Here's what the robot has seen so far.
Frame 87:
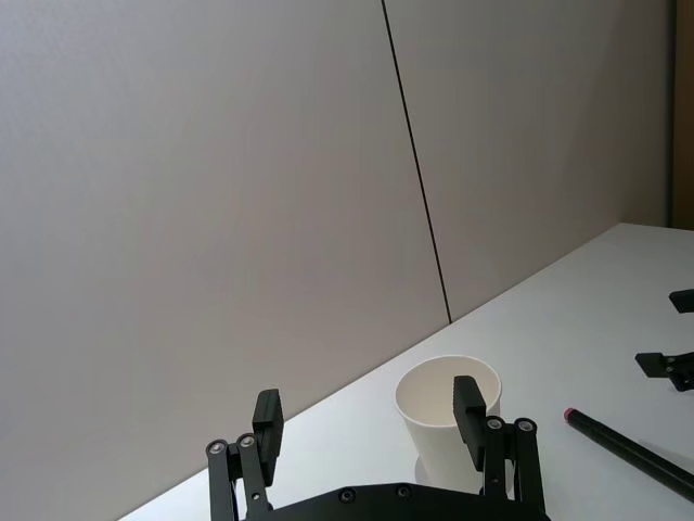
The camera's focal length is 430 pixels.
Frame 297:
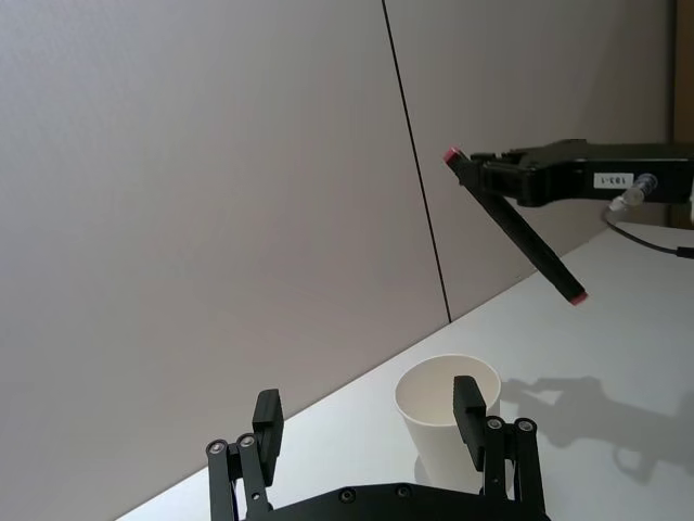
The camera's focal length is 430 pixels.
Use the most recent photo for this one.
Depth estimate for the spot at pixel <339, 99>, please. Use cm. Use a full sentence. The distance between the lens and the spot at pixel <339, 99> is 49.0 cm.
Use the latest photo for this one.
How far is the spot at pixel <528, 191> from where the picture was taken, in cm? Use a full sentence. The z-distance from the camera to the spot at pixel <528, 191> is 26.1 cm.
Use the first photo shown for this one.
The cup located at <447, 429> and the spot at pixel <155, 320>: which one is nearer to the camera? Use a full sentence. Depth-wise, of the cup located at <447, 429> and the spot at pixel <155, 320>, the nearer is the cup located at <447, 429>.
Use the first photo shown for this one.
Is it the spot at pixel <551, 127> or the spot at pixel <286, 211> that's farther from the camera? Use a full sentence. Measured from the camera, the farther of the spot at pixel <551, 127> and the spot at pixel <286, 211> is the spot at pixel <551, 127>.
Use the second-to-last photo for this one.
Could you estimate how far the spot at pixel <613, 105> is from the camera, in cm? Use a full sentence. The spot at pixel <613, 105> is at a depth of 71.9 cm.
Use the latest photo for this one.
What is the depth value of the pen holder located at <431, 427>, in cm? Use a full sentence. From the lens, the pen holder located at <431, 427> is about 31.3 cm away.
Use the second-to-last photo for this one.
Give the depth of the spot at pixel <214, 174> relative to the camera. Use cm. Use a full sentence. Looking through the camera, the spot at pixel <214, 174> is about 44.0 cm away.
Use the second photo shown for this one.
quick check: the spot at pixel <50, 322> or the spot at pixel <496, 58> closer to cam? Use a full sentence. Comparing how far the spot at pixel <50, 322> and the spot at pixel <496, 58> are from the camera, the nearer is the spot at pixel <50, 322>.
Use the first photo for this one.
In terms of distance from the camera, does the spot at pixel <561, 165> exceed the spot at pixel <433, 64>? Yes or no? yes
